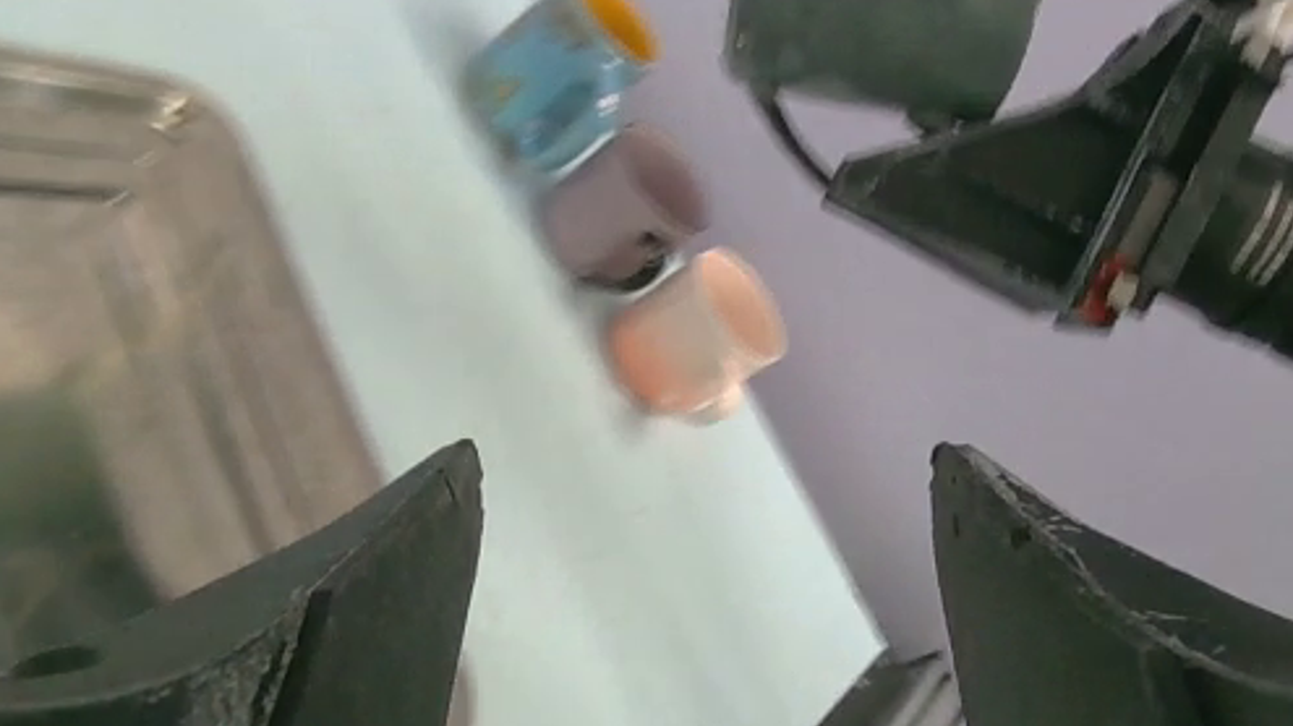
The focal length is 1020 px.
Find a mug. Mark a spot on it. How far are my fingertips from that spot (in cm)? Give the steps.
Where the fingertips would meet: at (703, 466), depth ≈ 14.9 cm
Mug: at (547, 82), depth ≈ 67.6 cm
Ahead = object depth − fingertip depth = 67.6 − 14.9 = 52.7 cm
Right of the fingertips ≈ -11.0 cm
Down from the fingertips ≈ -19.2 cm
Total distance = √(ahead² + right² + down²) = √(52.7² + (-11.0)² + (-19.2)²) = 57.2 cm
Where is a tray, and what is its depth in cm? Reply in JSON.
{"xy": [113, 416], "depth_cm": 39.1}
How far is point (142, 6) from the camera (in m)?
0.513
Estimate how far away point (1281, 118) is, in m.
0.691
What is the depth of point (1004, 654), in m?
0.112
